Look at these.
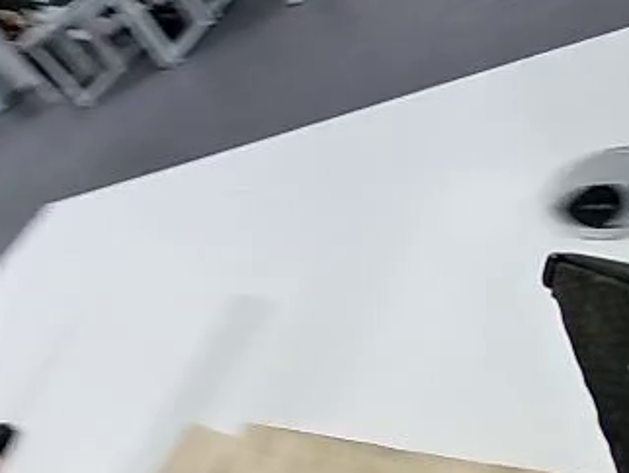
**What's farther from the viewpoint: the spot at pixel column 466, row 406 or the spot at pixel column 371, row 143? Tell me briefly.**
Probably the spot at pixel column 371, row 143.

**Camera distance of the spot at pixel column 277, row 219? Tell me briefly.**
Estimated at 437 millimeters.

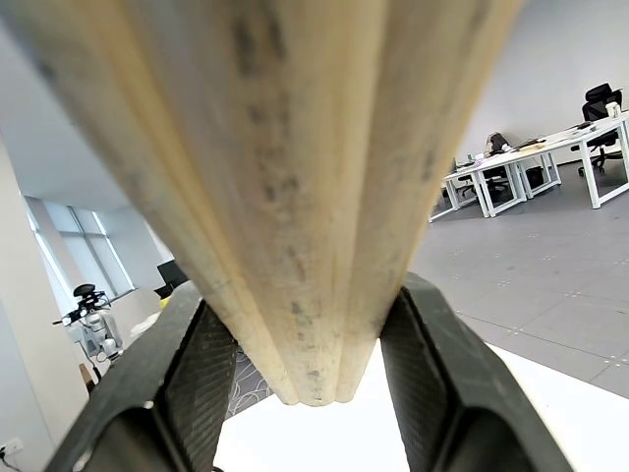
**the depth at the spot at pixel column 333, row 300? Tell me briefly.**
I'd estimate 64 millimeters.

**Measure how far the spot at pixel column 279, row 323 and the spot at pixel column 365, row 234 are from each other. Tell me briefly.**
Roughly 30 millimeters.

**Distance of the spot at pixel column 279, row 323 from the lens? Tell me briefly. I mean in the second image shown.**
The spot at pixel column 279, row 323 sits about 70 millimeters away.

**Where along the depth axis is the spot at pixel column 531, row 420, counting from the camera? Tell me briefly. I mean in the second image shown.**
Roughly 48 millimeters from the viewpoint.

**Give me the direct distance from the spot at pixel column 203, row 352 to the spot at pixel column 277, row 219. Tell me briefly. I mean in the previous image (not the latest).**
Just about 117 millimeters.

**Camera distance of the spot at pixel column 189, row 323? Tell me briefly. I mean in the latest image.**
63 millimeters from the camera.

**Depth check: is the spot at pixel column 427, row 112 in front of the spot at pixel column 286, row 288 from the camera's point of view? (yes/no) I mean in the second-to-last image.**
no

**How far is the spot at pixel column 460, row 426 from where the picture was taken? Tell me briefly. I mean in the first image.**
Estimated at 239 millimeters.

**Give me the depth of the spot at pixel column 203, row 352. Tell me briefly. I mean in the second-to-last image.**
Its depth is about 369 millimeters.

